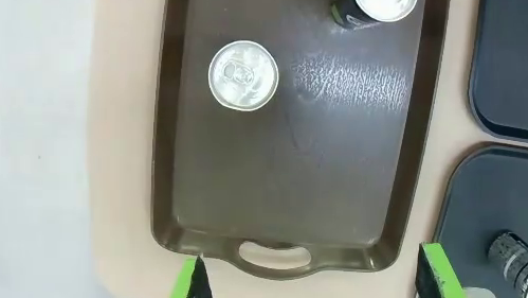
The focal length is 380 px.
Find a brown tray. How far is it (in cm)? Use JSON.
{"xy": [313, 171], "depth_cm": 42.2}
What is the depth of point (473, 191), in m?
0.441
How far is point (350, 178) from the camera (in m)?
0.426
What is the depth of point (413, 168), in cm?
41.2
